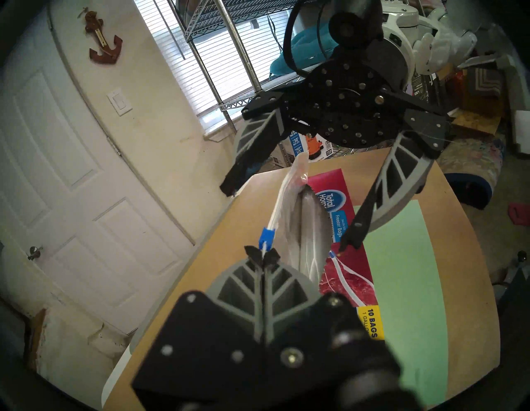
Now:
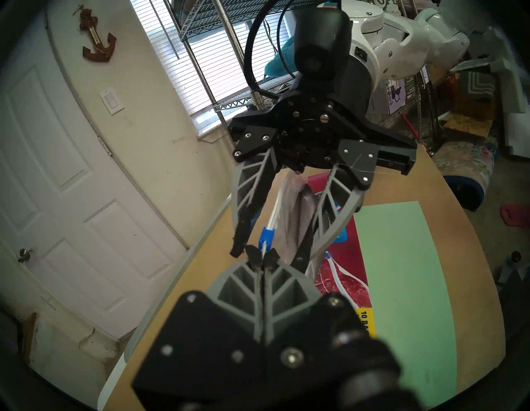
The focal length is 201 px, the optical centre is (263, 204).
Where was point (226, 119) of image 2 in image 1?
[232, 118]
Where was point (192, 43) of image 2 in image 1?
[197, 44]
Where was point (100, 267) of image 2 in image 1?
[110, 264]
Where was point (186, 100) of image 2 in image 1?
[193, 100]
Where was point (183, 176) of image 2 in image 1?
[191, 175]
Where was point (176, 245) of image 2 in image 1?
[184, 243]
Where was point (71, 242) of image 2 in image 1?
[81, 239]
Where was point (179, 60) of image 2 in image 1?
[185, 60]
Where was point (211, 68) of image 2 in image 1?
[216, 68]
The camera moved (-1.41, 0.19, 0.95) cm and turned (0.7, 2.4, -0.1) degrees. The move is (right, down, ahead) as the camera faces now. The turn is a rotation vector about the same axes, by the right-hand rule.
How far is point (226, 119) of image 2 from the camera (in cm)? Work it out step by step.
Match in image 1: (232, 118)
Lens distortion: small
With the camera's turn undone = (232, 118) rotated by (-0.7, -2.4, 0.1) degrees = (224, 120)
Shift in x = 224 − 226 = -2 px, too small to triangulate
Estimated depth ≈ 110.3 cm
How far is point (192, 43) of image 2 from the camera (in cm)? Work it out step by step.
Match in image 1: (197, 44)
Lens distortion: too large to triangulate
Estimated depth ≈ 93.9 cm
